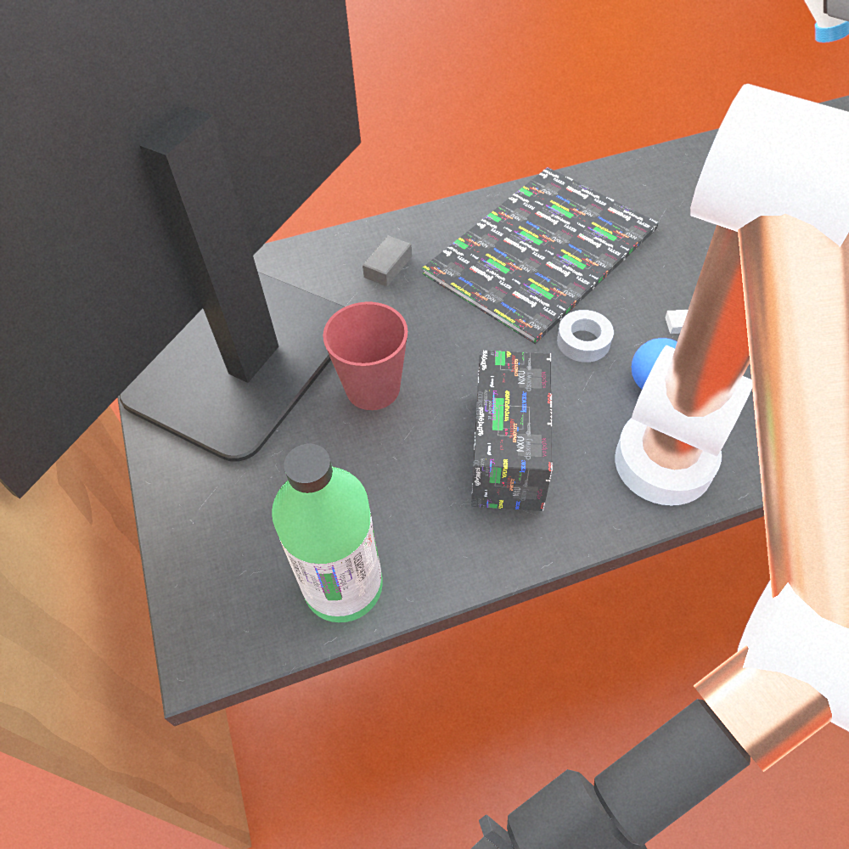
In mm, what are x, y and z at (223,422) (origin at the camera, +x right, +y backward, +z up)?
(-198, -740, 2)

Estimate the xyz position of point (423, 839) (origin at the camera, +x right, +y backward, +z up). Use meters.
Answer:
(-0.002, -1.087, -0.600)

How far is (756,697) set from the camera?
0.390 meters

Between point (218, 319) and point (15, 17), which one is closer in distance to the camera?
point (15, 17)

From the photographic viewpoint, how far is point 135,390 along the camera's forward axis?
765mm

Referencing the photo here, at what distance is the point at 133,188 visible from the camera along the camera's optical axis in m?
0.565

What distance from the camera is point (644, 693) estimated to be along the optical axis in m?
1.194

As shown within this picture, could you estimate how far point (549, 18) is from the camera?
7.773 ft

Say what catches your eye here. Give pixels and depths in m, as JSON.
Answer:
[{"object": "box", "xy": [513, 431], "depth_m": 0.649}]

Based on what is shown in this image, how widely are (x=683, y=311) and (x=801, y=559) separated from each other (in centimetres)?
46.6

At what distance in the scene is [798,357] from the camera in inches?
14.67

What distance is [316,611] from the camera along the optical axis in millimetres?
628

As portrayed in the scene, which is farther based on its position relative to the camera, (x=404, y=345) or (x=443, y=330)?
(x=443, y=330)

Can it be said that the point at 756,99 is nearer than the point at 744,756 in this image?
Yes

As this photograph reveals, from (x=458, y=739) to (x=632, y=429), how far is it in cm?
68.9

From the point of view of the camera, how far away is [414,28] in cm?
235.6

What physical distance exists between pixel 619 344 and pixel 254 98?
43.1 cm

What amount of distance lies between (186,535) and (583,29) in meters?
2.228
